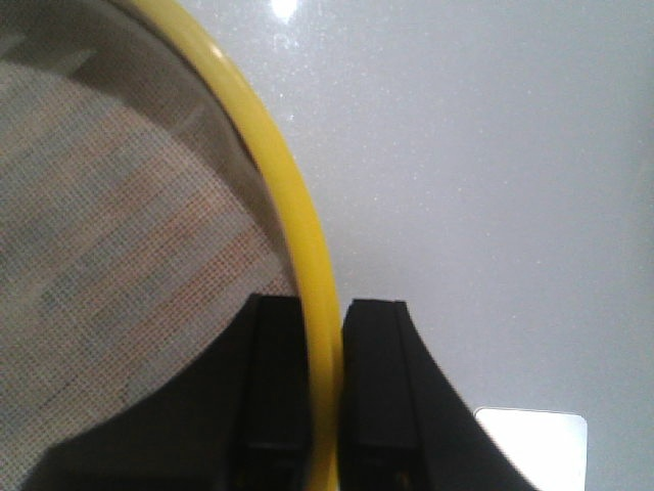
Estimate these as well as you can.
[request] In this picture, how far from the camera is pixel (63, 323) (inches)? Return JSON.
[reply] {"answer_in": 5.8}
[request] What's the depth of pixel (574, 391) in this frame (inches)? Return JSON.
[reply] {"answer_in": 6.4}
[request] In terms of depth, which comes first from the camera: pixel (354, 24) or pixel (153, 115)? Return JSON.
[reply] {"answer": "pixel (153, 115)"}
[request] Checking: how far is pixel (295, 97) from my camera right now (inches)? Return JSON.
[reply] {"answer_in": 6.6}
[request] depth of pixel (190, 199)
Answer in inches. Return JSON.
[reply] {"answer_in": 5.9}
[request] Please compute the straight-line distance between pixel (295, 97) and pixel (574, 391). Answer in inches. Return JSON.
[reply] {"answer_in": 5.2}
